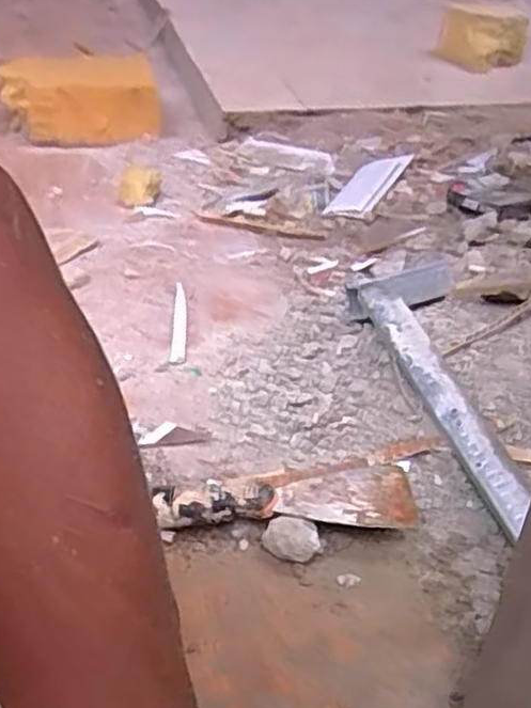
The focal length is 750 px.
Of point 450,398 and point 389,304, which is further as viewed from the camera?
point 389,304

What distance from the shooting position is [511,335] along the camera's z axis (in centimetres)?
62.4

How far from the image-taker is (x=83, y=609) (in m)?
0.190

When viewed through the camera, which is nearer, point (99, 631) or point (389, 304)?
point (99, 631)

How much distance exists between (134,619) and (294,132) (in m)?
0.995

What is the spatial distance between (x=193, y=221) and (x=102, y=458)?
2.442ft

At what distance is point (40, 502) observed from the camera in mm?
197

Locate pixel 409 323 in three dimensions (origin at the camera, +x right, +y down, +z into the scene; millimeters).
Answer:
(115, -18, 622)

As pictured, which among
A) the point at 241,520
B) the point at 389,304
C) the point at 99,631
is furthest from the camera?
the point at 389,304

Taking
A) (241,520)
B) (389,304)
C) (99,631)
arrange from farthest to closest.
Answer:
1. (389,304)
2. (241,520)
3. (99,631)

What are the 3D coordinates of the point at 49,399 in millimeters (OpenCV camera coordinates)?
(-57, 14, 203)

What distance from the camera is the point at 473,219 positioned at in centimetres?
83.0

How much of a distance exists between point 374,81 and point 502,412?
39.97 inches

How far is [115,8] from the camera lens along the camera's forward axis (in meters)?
1.825

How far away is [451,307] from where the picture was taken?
2.238 ft

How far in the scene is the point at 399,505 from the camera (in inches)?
19.18

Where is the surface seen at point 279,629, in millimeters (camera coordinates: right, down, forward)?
(8, 168, 432)

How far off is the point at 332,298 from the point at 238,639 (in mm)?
410

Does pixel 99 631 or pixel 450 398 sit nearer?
pixel 99 631

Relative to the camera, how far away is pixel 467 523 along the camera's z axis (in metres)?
0.494

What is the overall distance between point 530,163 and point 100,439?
0.856m

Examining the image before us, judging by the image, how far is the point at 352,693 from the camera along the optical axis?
0.393m

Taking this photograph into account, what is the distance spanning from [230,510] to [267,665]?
0.371 ft
